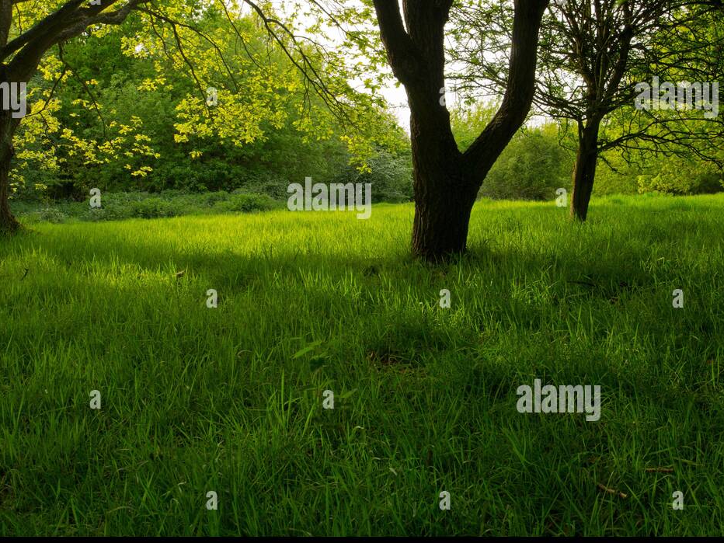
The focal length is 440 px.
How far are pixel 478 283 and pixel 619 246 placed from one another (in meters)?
2.36

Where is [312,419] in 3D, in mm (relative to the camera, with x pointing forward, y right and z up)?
(2289, -259, -737)

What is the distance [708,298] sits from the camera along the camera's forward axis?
3685mm

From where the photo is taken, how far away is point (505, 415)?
2.30 m

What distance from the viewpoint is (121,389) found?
8.09 feet

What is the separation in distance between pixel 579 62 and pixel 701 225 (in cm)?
312

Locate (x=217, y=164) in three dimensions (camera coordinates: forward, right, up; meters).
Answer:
(22.64, -7.78, 5.75)

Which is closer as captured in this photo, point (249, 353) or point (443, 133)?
point (249, 353)

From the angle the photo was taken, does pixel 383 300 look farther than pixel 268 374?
Yes

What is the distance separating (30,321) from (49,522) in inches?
85.9

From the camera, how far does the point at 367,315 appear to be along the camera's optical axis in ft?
11.4

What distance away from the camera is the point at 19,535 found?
1590 mm

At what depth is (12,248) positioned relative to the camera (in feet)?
19.9

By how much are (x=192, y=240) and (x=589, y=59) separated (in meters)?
7.19

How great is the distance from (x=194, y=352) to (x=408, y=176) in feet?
80.7

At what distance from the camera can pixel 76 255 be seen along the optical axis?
232 inches

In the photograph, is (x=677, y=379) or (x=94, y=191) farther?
(x=94, y=191)

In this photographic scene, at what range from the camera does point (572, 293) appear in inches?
161

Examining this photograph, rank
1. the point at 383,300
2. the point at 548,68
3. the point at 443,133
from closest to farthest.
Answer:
the point at 383,300, the point at 443,133, the point at 548,68

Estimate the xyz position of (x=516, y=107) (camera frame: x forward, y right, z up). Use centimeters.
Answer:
(510, 177, 191)

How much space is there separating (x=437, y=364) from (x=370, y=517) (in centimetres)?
121

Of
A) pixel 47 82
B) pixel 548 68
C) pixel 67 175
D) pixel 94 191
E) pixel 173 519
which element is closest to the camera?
pixel 173 519

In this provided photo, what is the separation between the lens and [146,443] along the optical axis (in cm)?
200
